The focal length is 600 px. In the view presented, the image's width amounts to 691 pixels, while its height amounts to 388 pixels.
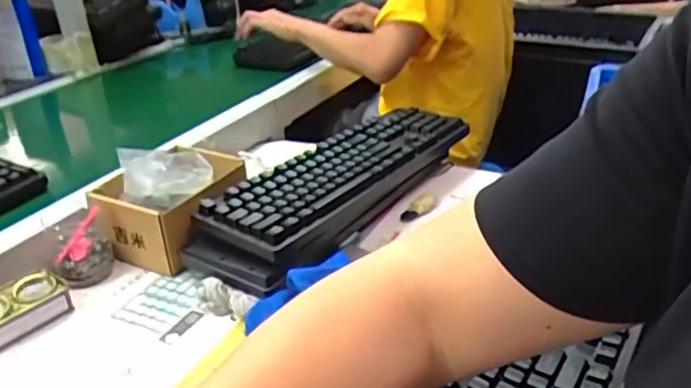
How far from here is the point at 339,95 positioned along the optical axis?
4.118 ft

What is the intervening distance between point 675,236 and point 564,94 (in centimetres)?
121.6

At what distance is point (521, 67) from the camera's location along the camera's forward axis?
1284mm

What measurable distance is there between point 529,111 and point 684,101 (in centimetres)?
114.6

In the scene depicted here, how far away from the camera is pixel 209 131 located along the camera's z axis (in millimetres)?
903

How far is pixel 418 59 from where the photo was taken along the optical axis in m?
1.055

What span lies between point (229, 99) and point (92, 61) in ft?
1.405

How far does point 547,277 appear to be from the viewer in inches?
11.66

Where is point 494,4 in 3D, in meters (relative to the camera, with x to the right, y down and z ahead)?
(0.285, -0.361, 1.136)

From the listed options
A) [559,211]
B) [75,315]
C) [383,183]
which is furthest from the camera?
[383,183]

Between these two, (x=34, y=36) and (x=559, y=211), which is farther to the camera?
(x=34, y=36)

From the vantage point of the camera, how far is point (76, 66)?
45.81 inches

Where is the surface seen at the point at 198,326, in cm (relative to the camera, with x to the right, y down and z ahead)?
(-15.2, 13.7, 61.5)

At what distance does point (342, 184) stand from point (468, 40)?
0.511m

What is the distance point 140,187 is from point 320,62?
1.788 ft

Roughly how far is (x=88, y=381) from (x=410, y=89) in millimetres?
754

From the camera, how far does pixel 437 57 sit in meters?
1.076

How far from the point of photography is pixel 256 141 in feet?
3.384

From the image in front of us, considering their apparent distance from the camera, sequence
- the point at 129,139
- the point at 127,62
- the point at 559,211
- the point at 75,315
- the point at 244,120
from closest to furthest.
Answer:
the point at 559,211 < the point at 75,315 < the point at 244,120 < the point at 127,62 < the point at 129,139

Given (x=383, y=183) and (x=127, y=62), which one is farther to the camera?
(x=127, y=62)

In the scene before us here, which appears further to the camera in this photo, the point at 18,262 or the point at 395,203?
the point at 395,203

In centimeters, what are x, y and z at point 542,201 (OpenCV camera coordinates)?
(9.9, 0.4, 30.0)

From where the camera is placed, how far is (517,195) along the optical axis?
307 mm
